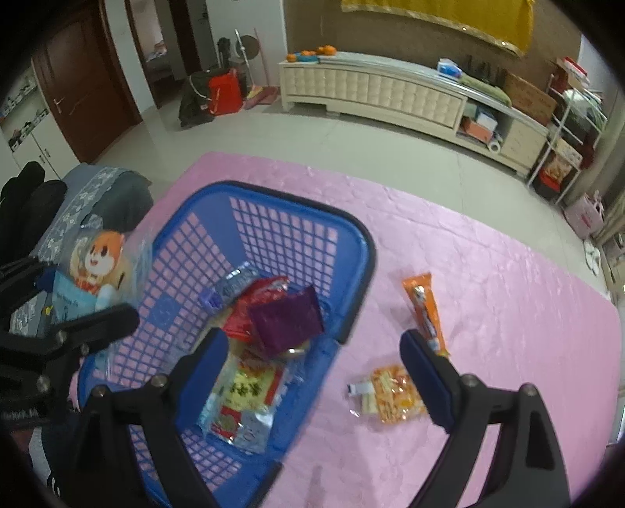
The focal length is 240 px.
farther-by point (391, 91) vs point (238, 274): 740 millimetres
point (111, 205) to point (218, 150) dist: 884 millimetres
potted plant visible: false
pink tablecloth position in the image: (508, 313)
